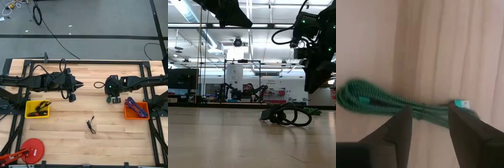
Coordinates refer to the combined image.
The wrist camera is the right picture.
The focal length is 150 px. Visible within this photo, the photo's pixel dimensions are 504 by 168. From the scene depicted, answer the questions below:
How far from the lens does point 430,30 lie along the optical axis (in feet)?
0.571

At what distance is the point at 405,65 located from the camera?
0.550ft

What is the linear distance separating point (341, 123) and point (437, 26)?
149 millimetres

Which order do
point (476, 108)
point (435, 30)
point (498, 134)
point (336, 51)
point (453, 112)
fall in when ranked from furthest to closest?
point (476, 108)
point (435, 30)
point (336, 51)
point (453, 112)
point (498, 134)

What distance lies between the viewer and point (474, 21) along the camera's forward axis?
0.632 feet

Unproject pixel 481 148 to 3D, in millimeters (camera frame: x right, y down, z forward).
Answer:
(26, 28, 64)

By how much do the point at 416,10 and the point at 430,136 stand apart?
147 millimetres

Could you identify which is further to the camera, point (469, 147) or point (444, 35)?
point (444, 35)

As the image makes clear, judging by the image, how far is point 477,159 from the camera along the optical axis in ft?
0.221

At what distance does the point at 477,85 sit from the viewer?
0.202 meters

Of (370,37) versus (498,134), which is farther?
(370,37)

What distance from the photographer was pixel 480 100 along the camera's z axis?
8.06 inches

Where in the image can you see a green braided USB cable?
(395, 103)

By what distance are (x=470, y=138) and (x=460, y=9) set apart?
0.540 ft

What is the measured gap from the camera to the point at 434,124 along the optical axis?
0.607 ft

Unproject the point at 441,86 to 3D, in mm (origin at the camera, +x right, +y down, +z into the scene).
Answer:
(26, 3, 184)

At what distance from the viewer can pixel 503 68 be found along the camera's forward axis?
0.704 feet

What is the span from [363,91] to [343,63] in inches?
1.34
